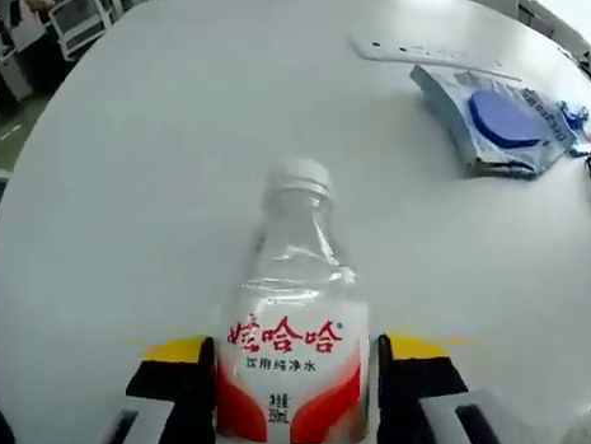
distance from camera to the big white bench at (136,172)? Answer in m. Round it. About 0.18 meters
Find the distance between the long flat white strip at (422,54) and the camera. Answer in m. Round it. About 0.26 meters
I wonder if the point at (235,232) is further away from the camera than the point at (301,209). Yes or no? Yes
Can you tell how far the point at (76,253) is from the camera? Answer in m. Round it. About 0.15 meters
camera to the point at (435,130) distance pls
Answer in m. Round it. About 0.19 meters
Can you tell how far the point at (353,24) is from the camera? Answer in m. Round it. About 0.29 meters
